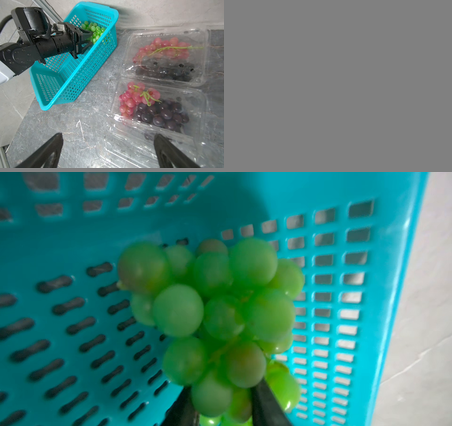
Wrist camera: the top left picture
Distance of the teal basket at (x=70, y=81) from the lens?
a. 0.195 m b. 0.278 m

b

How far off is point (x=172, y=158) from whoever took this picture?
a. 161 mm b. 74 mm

b

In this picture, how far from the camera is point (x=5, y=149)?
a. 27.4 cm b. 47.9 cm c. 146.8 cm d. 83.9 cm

b

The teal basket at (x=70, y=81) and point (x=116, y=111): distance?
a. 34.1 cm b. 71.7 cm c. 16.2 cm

c

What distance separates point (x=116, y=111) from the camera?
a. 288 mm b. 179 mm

a

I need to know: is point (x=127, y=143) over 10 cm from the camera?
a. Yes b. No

a

